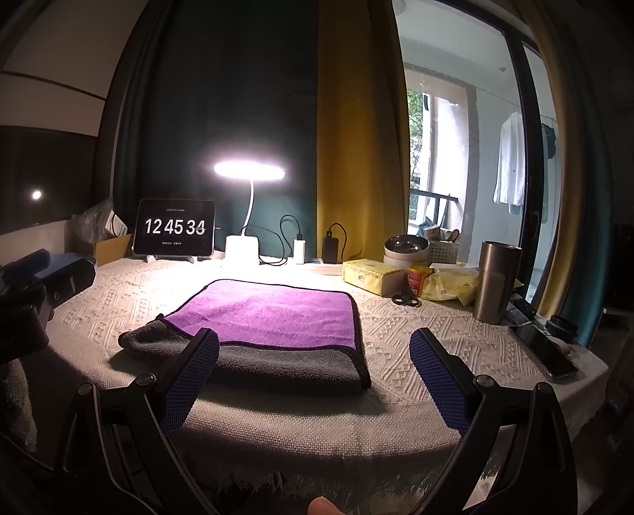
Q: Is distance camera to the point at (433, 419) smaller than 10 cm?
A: no
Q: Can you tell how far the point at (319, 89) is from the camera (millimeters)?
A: 581 mm
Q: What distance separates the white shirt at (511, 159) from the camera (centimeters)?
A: 131.2 cm
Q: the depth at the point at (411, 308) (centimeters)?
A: 44.9 cm
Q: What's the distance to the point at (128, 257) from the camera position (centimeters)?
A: 56.8 cm
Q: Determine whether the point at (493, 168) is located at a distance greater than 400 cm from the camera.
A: no
